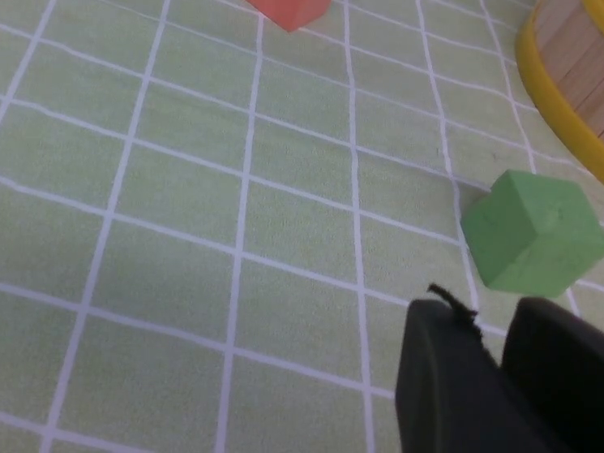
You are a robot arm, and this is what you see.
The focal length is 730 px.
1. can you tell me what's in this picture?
a dark gripper is over a grayish-green surface with pale grid lines, with a green block on the right, part of a red block at the top and part of a round yellow-rimmed object in the top right corner.
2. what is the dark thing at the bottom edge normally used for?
it looks like a gripper, which is used for grabbing and holding things.
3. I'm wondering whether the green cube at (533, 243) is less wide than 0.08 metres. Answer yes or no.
yes
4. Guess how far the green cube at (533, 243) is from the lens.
roughly 0.272 metres
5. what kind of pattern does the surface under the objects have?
a grid of pale lines
